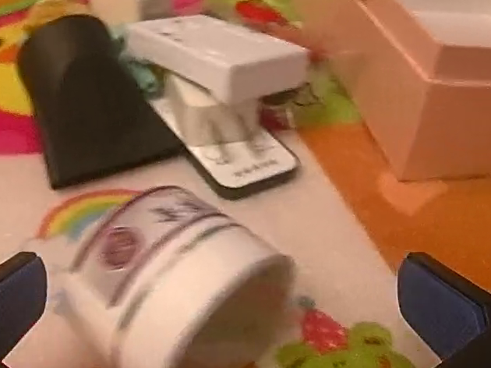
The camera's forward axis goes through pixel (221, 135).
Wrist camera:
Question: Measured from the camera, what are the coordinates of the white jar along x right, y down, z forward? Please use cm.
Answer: -0.9, 4.1, 13.5

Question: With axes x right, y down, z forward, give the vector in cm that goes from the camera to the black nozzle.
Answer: -5.1, -0.6, 23.9

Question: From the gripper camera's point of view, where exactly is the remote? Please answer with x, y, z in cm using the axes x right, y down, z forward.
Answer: 1.0, 1.9, 24.5

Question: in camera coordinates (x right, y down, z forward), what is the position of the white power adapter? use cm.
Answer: 0.1, -2.1, 23.4

